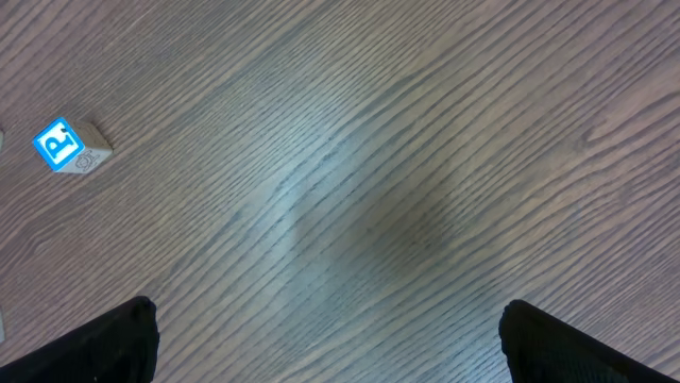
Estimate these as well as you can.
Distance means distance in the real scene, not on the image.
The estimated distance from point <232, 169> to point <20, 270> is 19.8 cm.
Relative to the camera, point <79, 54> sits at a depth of 27.7 cm.
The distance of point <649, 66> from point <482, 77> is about 12.1 cm.
